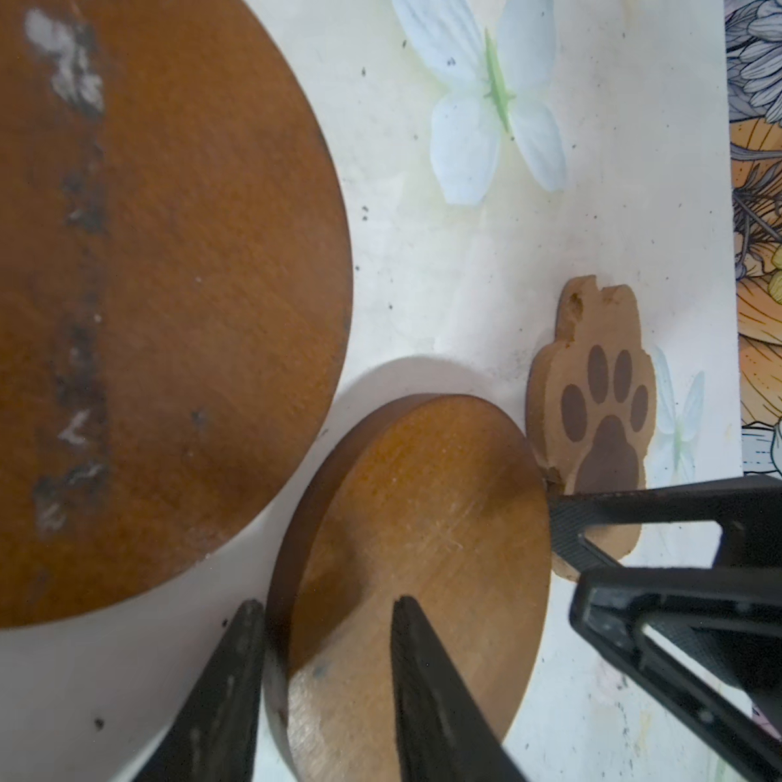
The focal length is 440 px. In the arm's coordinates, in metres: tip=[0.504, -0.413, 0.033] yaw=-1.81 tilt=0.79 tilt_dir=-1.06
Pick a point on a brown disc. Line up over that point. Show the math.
Brown disc: at (35, 262)
Spot straight below the gripper: (315, 623)
Offset right in the image ~ -0.053 m
Offset up in the image ~ 0.065 m
Image right, in the arm's axes = (cos(yaw), sin(yaw)) = (cos(-1.81), sin(-1.81)) = (-0.237, -0.972)
Image up, in the arm's axes = (-sin(yaw), cos(yaw)) = (0.972, -0.237)
Move = offset right * image right + offset up * image up = -0.053 * (-0.237, -0.972) + 0.065 * (0.972, -0.237) = (0.076, 0.036) m
New position = tip + move = (0.504, -0.413) + (0.076, 0.036) = (0.580, -0.377) m
Length of the move = sqrt(0.076**2 + 0.036**2) = 0.084 m
Lined up before the move (within 0.02 m)? 0.084 >= 0.02, so no
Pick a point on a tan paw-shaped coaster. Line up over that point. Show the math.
Tan paw-shaped coaster: at (591, 378)
Spot straight below the gripper: (315, 623)
Offset right in the image ~ 0.143 m
Offset up in the image ~ 0.054 m
Image right, in the arm's axes = (cos(yaw), sin(yaw)) = (cos(-1.81), sin(-1.81)) = (-0.237, -0.972)
Image up, in the arm's axes = (-sin(yaw), cos(yaw)) = (0.972, -0.237)
Move = offset right * image right + offset up * image up = 0.143 * (-0.237, -0.972) + 0.054 * (0.972, -0.237) = (0.019, -0.152) m
New position = tip + move = (0.504, -0.413) + (0.019, -0.152) = (0.523, -0.565) m
Length of the move = sqrt(0.019**2 + (-0.152)**2) = 0.153 m
Lined up before the move (within 0.02 m)? 0.153 >= 0.02, so no
